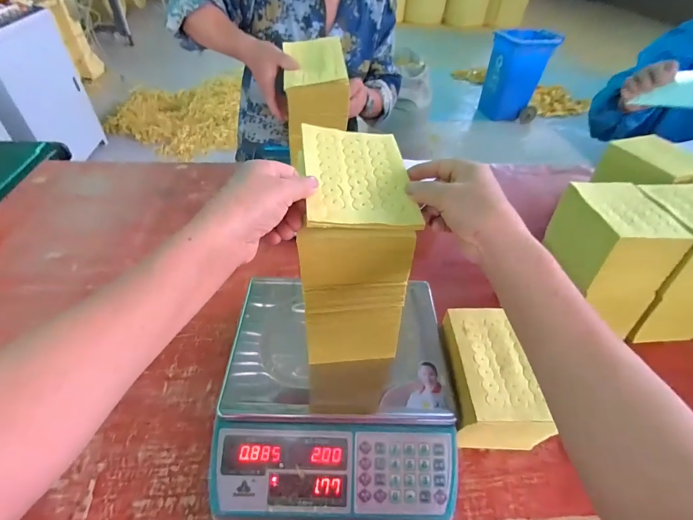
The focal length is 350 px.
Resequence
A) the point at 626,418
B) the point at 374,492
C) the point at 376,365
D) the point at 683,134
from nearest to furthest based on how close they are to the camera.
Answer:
the point at 626,418 → the point at 374,492 → the point at 376,365 → the point at 683,134

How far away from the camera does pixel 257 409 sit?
0.447 m

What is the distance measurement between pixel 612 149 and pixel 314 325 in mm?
732

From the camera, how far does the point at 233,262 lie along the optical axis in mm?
280

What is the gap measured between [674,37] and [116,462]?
5.194 ft

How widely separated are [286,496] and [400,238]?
0.329 meters

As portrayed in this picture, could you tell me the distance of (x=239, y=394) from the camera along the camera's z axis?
44.3cm

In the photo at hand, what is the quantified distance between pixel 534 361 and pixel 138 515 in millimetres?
489

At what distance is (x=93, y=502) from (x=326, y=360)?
1.101ft

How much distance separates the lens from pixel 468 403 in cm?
43.0

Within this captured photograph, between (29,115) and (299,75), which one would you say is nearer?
(299,75)

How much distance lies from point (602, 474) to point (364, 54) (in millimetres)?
1037

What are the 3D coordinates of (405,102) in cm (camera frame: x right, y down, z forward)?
(39.0, -103.8, 230.7)

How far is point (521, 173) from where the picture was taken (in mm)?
1032

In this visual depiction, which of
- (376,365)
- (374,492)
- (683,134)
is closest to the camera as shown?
(374,492)

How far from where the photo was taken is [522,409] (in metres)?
0.418

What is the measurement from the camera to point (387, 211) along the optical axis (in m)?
0.353

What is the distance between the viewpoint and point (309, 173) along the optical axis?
369 mm

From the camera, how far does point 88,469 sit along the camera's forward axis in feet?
1.507

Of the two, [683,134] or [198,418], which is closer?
[198,418]

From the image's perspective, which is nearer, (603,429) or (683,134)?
(603,429)

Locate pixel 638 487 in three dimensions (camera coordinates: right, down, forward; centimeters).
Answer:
(19.4, 15.1, 23.1)

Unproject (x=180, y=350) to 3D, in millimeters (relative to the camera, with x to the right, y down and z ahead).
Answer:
(-279, 152, 587)
